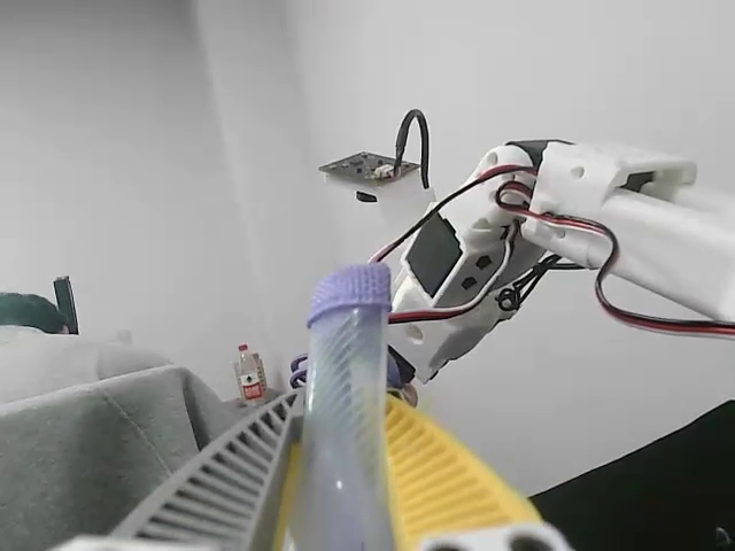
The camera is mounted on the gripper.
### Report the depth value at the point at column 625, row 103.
73.5 cm.

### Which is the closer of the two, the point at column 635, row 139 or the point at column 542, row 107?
The point at column 635, row 139.

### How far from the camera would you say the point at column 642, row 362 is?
77.9 cm.

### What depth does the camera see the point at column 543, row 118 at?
85.1 cm.

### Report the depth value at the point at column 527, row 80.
86.5 cm.

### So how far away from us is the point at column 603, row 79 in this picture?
75.8 cm.

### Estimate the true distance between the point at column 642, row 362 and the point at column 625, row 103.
37.6 cm.

